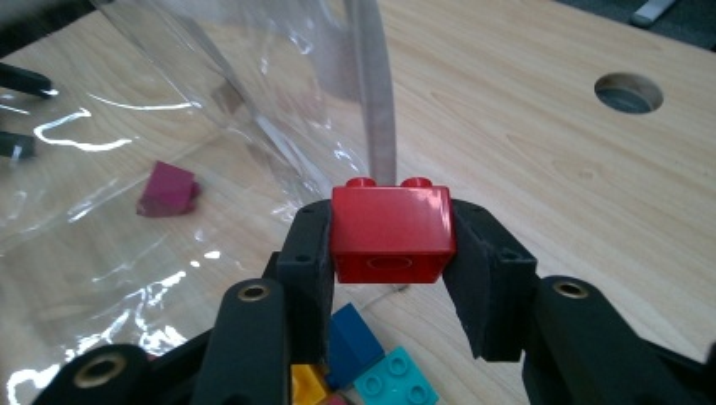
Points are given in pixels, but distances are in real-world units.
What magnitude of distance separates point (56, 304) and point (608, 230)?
371 millimetres

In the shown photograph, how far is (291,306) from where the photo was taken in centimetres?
7.4

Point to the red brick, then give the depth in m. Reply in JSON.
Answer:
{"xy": [390, 233], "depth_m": 0.095}

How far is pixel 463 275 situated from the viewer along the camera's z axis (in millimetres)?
88

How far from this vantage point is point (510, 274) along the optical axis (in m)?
0.07

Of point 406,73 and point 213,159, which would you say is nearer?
point 213,159

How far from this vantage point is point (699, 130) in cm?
26.8

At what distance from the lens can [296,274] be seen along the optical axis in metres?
0.07

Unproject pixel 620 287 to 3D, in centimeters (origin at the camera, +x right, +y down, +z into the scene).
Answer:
(15.6, 5.0, 21.5)

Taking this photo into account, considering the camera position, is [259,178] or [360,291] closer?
[360,291]

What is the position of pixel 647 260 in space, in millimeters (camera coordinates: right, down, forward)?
(177, 35, 222)

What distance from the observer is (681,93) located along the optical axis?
0.948 ft

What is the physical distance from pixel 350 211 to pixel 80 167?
12.77 inches

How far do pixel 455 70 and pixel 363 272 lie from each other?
0.28 m

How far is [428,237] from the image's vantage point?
94 mm

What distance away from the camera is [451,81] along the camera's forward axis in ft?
1.06

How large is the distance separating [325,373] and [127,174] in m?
0.24

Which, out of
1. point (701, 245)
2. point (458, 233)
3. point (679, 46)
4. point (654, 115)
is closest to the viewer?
point (458, 233)
